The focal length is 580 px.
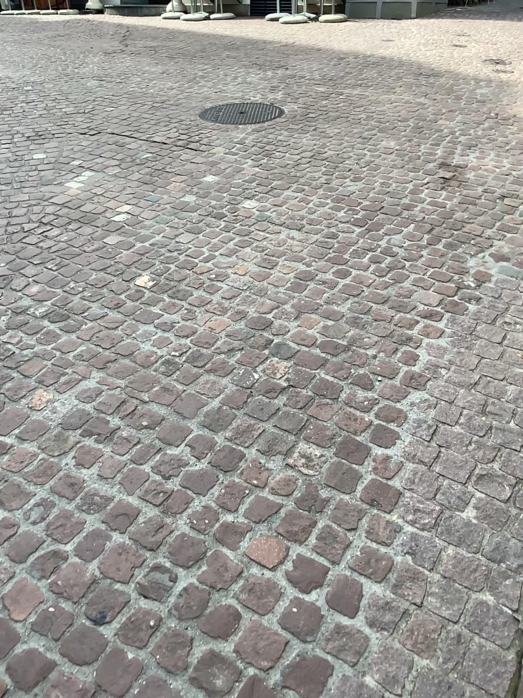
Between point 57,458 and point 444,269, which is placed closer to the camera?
point 57,458

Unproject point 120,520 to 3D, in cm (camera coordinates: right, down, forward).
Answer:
(-39, 50, 161)

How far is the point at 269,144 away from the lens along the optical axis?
14.1 feet

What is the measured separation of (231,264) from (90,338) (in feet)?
2.63

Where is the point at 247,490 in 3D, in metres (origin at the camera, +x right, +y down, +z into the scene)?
(-0.04, 0.43, 1.69)

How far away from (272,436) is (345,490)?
1.00ft

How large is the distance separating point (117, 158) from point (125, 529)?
3218 mm

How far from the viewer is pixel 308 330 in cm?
235

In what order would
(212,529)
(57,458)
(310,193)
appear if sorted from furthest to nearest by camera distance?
1. (310,193)
2. (57,458)
3. (212,529)

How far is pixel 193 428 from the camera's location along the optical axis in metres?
1.90

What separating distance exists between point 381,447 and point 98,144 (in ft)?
11.8

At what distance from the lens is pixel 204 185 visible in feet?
12.0

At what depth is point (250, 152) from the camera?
417 cm

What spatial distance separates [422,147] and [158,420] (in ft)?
10.2

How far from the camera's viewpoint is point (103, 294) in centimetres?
261

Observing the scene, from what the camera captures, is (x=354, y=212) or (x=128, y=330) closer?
(x=128, y=330)

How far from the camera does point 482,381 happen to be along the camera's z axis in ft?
6.77

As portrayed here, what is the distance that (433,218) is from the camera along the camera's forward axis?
3174 mm

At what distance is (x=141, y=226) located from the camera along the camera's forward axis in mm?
3191

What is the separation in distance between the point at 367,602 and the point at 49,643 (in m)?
0.76

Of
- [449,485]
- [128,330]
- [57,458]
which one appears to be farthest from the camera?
[128,330]

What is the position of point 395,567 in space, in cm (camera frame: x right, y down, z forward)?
(34, 58, 148)

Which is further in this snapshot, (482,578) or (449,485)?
(449,485)
